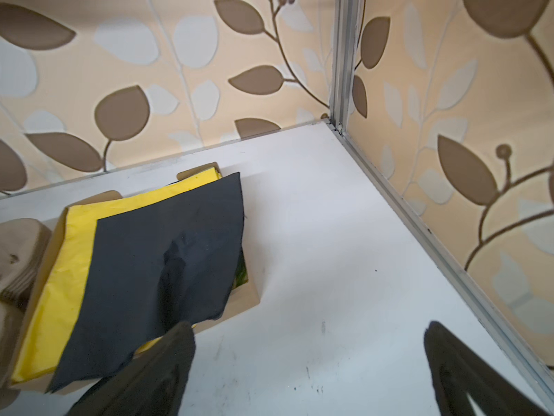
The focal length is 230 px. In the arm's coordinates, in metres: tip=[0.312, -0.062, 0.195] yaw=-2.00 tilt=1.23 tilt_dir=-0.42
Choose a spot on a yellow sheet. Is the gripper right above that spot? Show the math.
Yellow sheet: pixel (57, 308)
Spot straight below the gripper: (310, 397)
Offset right in the image ≈ -0.258 m
Offset up in the image ≈ 0.064 m
Image right, in the arm's axes = (cos(yaw), sin(yaw)) = (cos(-2.00), sin(-2.00)) = (-0.416, -0.909)
Image up, in the arm's axes = (-sin(yaw), cos(yaw)) = (0.909, -0.416)
Move = offset right × image right + offset up × image up = -0.258 × (-0.416, -0.909) + 0.064 × (0.909, -0.416) = (0.166, 0.208) m
New position = tip + move = (0.312, -0.062) + (0.166, 0.208) = (0.478, 0.146) m
Length of the move = √(0.166² + 0.208²) = 0.266 m
Lined up (within 0.02 m)? 0.266 ≥ 0.02, so no
